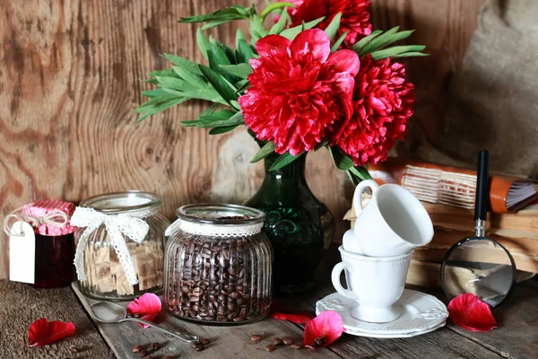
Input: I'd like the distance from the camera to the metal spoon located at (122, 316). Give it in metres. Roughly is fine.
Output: 0.96 m.
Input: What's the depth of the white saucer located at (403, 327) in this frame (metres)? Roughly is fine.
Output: 0.93 m.
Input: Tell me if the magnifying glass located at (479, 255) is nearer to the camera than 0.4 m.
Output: No.
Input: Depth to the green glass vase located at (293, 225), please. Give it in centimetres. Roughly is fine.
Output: 103 cm.
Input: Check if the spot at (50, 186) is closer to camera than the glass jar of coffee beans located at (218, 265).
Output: No.
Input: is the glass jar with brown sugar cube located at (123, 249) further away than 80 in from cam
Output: No.
